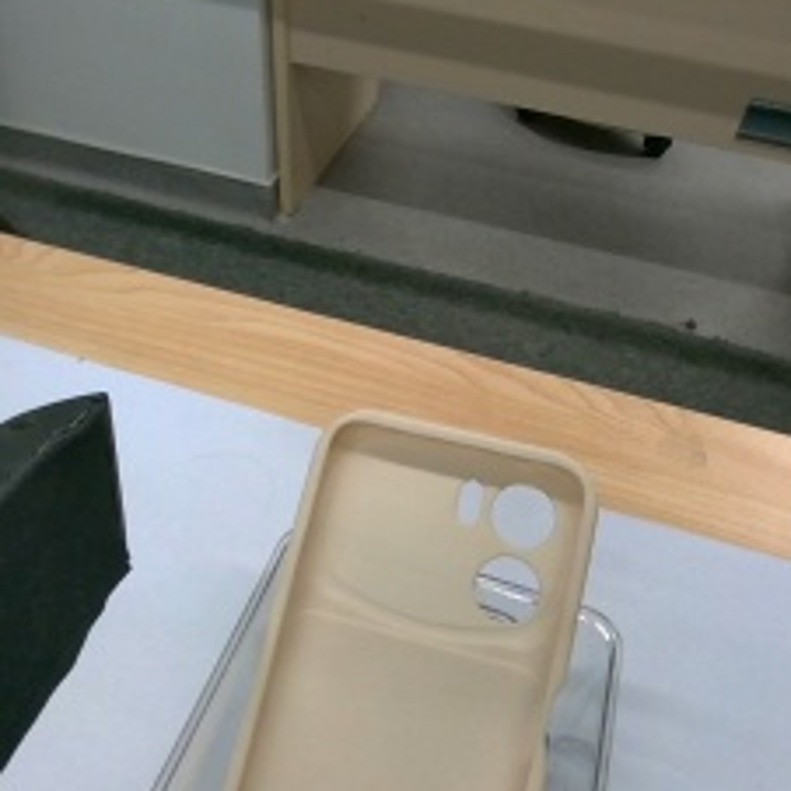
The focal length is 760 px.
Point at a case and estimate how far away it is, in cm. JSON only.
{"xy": [414, 673], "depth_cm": 20.8}
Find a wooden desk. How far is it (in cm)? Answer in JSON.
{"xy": [708, 61], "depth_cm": 115.8}
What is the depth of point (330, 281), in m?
1.47
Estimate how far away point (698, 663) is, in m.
0.28
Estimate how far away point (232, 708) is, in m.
0.26
